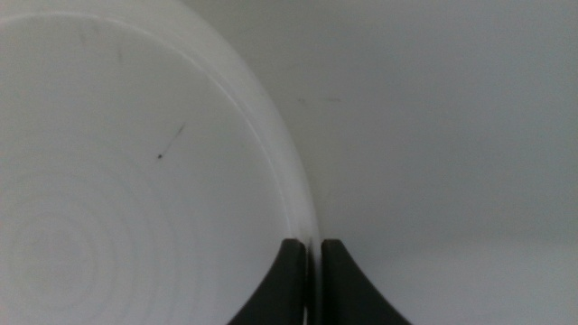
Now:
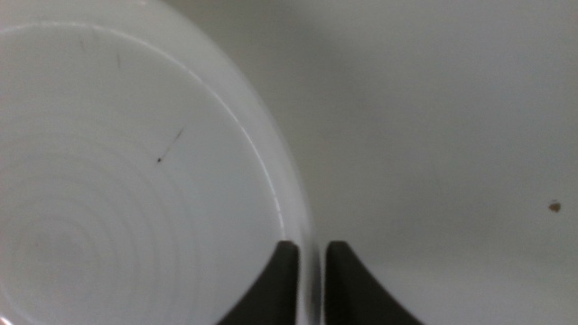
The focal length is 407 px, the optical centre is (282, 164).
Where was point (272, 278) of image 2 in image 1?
on the gripper
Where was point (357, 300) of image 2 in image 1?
on the gripper
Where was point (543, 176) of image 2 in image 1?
out of view
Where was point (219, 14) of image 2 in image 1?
out of view
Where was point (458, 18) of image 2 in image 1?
out of view
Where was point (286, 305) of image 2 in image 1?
on the gripper
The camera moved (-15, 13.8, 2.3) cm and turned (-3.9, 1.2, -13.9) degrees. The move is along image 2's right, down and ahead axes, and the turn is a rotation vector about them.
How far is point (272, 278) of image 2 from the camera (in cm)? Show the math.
Match in image 1: it moves with the camera, so can't triangulate
Depth: about 9.2 cm
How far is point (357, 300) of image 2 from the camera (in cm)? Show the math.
Match in image 1: it moves with the camera, so can't triangulate
Depth: about 8.4 cm
